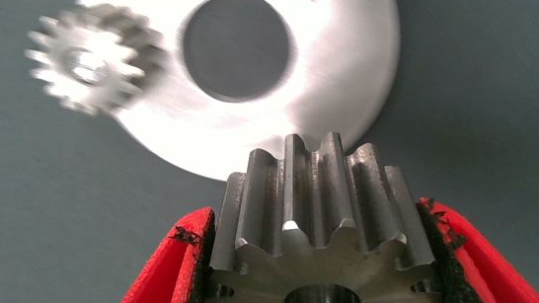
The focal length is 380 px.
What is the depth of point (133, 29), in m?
0.145
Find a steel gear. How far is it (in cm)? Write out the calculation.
Location: (323, 259)
Edges: (214, 244), (428, 244)
Span in pixels = 428 - 214 = 214 px
True span ≈ 4.4 cm
Depth = focal length * true span / span in pixels = 380 * 4.4 / 214 = 7.8 cm
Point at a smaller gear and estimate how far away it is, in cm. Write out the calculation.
Location: (99, 53)
Edges: (88, 7), (101, 110)
Span in pixels = sqrt((101 - 88)^2 + (110 - 7)^2) = 104 px
True span ≈ 3.9 cm
Depth = focal length * true span / span in pixels = 380 * 3.9 / 104 = 14.2 cm
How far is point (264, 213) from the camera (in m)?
0.080
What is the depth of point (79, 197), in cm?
20.5
